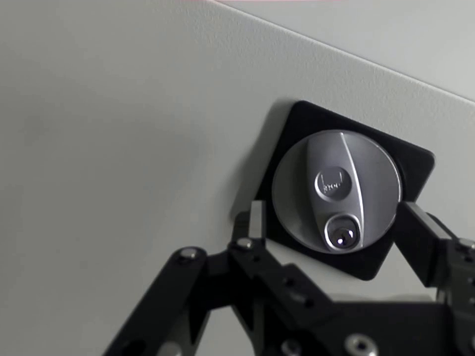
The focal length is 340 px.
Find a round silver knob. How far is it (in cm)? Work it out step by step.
Pixel: (337, 192)
Opposite edges: (316, 251), (355, 132)
Span in the image = √((355 - 316)² + (251 - 132)²) = 125 px
Actual span ≈ 8.2 cm
Depth = focal length · actual span / span in the image = 340 · 8.2 / 125 = 22.3 cm
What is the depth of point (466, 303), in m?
0.08
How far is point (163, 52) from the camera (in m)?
0.23
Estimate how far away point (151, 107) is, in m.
0.23
